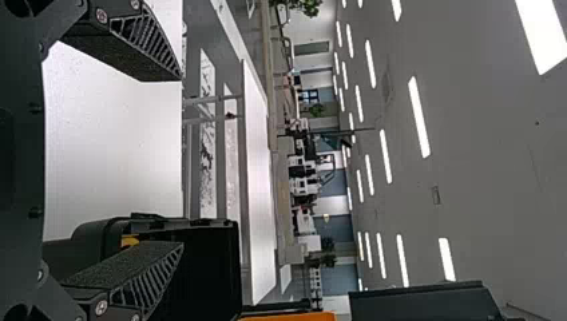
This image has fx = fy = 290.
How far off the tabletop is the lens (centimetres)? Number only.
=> 31.4
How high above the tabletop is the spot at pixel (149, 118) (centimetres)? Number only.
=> 0.0
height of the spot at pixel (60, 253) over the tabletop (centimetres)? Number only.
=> 9.1
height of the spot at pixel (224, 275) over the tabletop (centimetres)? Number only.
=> 12.1
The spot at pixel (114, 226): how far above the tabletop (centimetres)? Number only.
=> 14.2
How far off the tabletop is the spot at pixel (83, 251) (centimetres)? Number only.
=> 11.7
